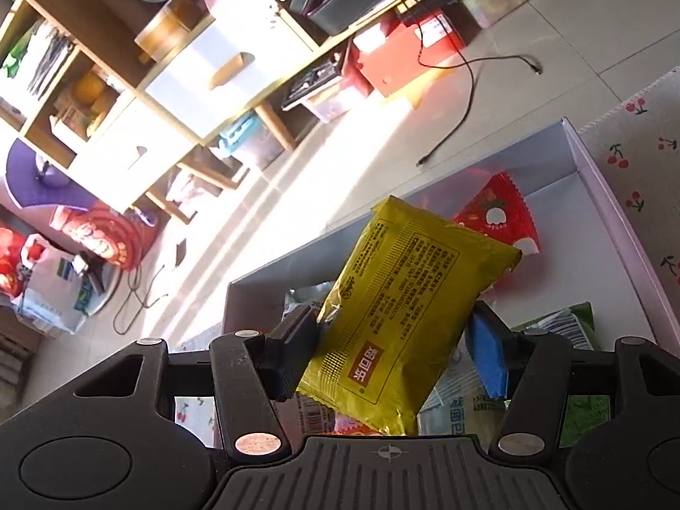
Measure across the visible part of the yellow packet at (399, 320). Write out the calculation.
Real size ≈ 6.8 cm
Edge pixels: (348, 416), (453, 222)
Size in the image = √((453 − 348)² + (416 − 222)²) = 221 px
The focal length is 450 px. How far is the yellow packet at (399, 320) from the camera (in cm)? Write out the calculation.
Distance = focal length × real size ÷ size in the image = 450 × 6.8 ÷ 221 = 13.8 cm
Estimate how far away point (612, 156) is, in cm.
24.1
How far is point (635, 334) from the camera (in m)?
0.184
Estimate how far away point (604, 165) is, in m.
0.242
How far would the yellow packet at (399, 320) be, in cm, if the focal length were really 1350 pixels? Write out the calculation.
Distance = focal length × real size ÷ size in the image = 1350 × 6.8 ÷ 221 = 41.5 cm
